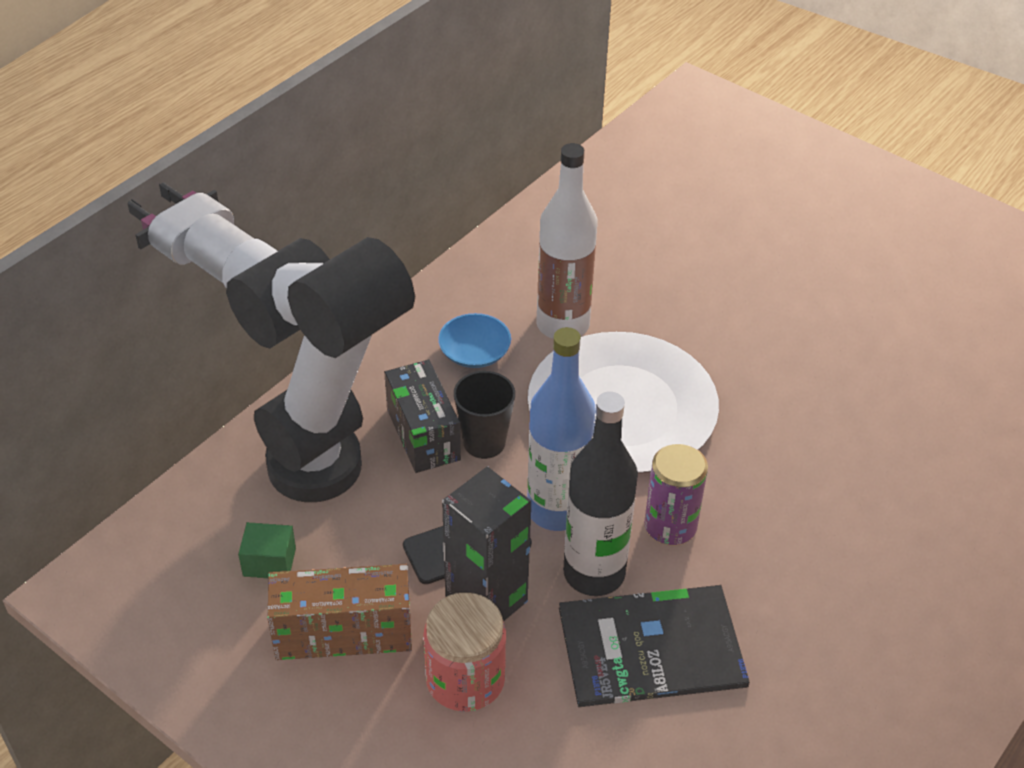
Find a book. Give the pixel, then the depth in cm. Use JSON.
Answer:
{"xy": [651, 646], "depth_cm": 164.3}

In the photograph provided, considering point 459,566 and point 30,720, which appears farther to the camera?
point 30,720

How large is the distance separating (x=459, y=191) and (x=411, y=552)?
0.857 metres

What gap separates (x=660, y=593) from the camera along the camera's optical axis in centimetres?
169.4

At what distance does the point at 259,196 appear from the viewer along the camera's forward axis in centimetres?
199.0

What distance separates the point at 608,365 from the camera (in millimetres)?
1960

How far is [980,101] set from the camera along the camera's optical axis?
3.915 m

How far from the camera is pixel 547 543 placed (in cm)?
175.6

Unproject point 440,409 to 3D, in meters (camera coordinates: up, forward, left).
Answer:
(-0.032, 1.804, 0.090)

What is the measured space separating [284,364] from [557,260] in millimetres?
554

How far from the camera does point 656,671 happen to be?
1.621m

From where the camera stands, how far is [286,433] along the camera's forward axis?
1.707 m

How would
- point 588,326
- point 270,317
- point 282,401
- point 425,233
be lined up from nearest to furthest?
point 270,317 < point 282,401 < point 588,326 < point 425,233

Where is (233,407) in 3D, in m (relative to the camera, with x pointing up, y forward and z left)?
(-0.036, 2.181, 0.424)

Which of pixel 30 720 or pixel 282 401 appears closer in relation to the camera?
pixel 282 401

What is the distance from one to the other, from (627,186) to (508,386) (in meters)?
0.553

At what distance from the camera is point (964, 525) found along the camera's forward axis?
178.5cm

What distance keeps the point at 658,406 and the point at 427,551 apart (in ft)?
1.267

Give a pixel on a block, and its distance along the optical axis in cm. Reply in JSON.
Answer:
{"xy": [266, 549], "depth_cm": 168.6}
